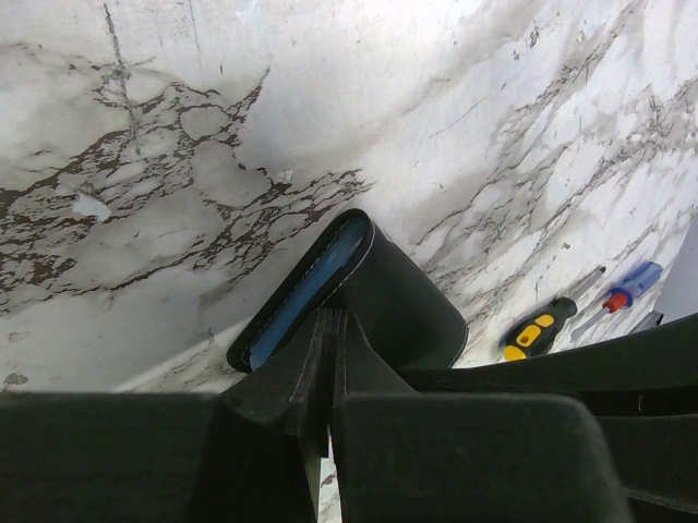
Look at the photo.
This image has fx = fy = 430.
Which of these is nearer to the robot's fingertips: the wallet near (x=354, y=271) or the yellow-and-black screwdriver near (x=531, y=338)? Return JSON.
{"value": "wallet"}
